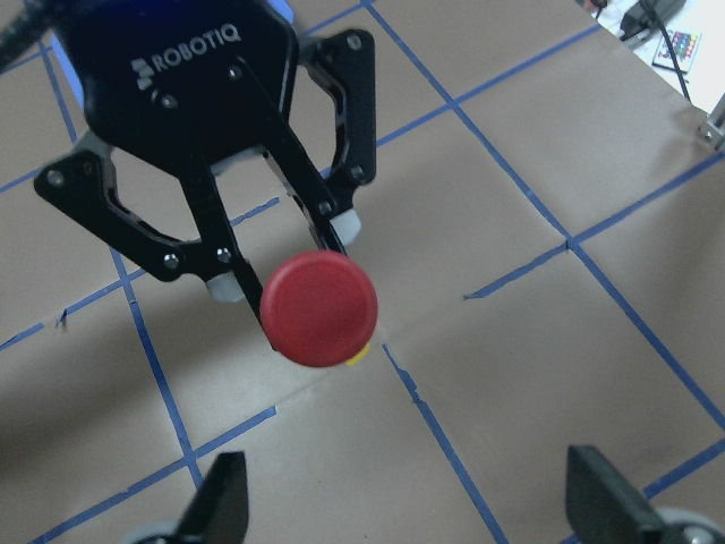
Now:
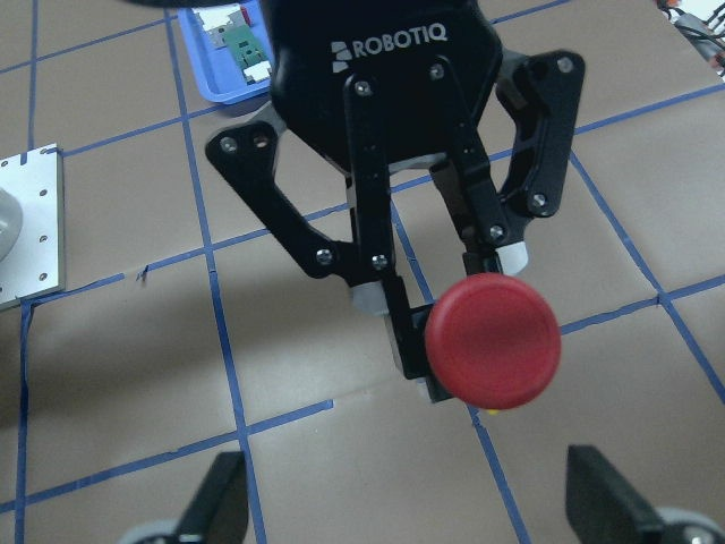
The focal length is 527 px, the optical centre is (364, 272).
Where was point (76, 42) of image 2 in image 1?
out of view
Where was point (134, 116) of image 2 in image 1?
[25, 157]
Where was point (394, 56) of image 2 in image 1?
moved
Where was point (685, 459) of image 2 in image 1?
[615, 392]
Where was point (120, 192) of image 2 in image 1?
[24, 238]
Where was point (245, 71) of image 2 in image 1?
hidden
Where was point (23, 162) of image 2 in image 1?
out of view
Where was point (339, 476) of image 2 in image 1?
[292, 479]
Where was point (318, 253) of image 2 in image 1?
moved
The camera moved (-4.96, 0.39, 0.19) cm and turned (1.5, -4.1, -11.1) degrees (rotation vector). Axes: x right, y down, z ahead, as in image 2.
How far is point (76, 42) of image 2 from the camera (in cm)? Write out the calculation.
Same point in image 1: out of view, so can't triangulate
Depth by eye: about 90.3 cm
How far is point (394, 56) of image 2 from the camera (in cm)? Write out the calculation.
Same point in image 1: it moved, so can't triangulate
Depth by eye: about 17.5 cm
